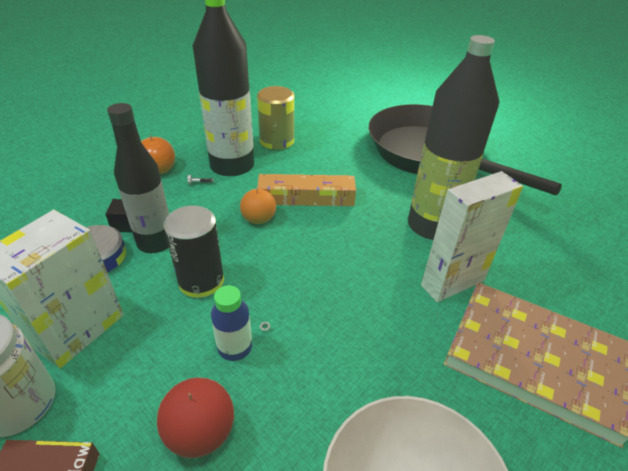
Query: How far back from the lens is pixel (169, 236)?
Result: about 584 mm
Query: I need to know which is nearer the camera, the box at (469, 234) or the can at (275, 117).
Result: the box
Query: What's the camera's distance to the bottle at (454, 135)?
Result: about 637 mm
Query: distance camera pixel (533, 374)
Result: about 556 mm
